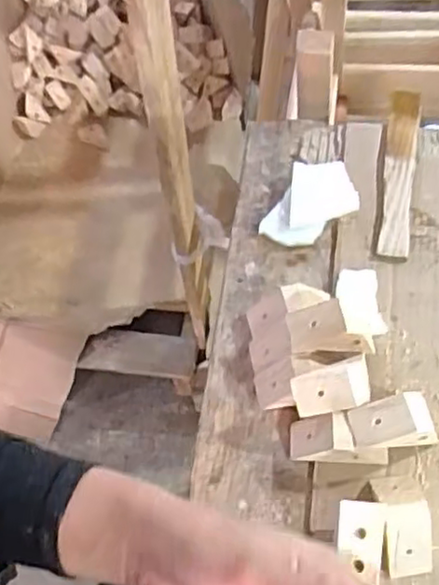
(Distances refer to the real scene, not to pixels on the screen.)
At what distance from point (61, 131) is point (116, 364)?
2.192 ft

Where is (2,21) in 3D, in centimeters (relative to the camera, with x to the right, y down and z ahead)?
(-50.5, -61.2, 173.3)

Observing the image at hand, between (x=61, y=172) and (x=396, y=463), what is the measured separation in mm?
1388

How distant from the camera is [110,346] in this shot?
1438 mm

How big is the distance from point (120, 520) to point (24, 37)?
1643 mm

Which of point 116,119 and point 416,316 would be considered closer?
point 416,316

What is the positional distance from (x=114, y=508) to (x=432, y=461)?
0.342 meters

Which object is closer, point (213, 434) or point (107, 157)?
point (213, 434)

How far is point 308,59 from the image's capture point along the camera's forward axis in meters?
0.772

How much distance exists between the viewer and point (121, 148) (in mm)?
1760

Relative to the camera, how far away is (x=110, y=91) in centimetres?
176.8

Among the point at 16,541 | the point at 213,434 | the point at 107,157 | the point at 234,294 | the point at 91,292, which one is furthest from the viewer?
the point at 107,157

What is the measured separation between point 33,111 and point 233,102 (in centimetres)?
49.6

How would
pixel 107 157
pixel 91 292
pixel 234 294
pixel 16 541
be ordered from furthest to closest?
pixel 107 157
pixel 91 292
pixel 234 294
pixel 16 541

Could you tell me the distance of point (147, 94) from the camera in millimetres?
924

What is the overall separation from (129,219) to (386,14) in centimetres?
68.4

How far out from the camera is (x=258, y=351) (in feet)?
2.036

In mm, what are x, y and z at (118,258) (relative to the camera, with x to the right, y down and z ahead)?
(-214, -63, 1470)

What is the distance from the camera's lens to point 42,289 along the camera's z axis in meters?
1.530

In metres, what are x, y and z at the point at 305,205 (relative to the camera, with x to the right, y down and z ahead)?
(0.086, -0.082, 0.686)

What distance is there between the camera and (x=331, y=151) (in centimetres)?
75.1

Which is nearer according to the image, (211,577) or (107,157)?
(211,577)

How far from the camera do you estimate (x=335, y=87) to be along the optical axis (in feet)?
4.394
